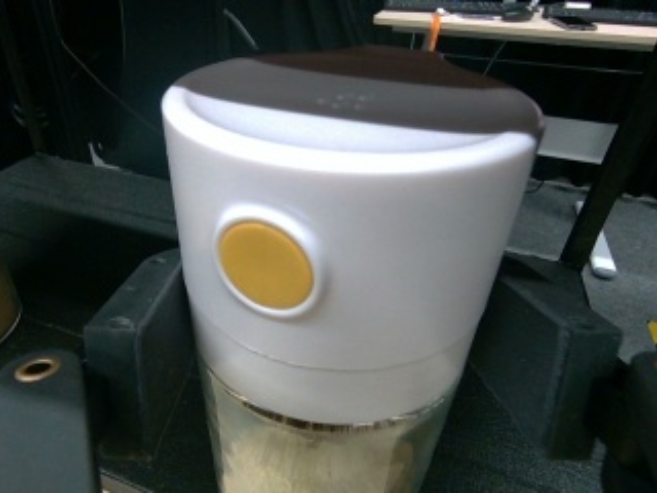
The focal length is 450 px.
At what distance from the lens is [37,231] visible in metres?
0.247

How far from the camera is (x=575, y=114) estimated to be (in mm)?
1627

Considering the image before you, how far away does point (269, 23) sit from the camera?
4.891ft

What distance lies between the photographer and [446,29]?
1258mm

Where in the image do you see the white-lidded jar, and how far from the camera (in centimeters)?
(348, 247), 5.6 centimeters

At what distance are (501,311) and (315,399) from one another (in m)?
0.039

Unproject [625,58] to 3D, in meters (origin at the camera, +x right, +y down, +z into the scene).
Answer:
(0.925, -0.590, 1.479)

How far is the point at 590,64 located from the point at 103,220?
1.679 meters

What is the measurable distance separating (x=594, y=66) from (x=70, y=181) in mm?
1675

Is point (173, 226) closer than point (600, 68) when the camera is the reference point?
Yes

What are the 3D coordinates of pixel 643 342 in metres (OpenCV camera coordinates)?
(0.865, 0.264, 1.305)

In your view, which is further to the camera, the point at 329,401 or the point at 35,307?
the point at 35,307

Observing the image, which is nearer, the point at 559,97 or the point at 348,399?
the point at 348,399

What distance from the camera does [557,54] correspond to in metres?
1.514

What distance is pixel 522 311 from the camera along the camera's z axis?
8.0cm

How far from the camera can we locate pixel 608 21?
1.275 meters

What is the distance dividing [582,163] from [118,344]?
2179mm

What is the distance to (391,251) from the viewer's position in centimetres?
5.7
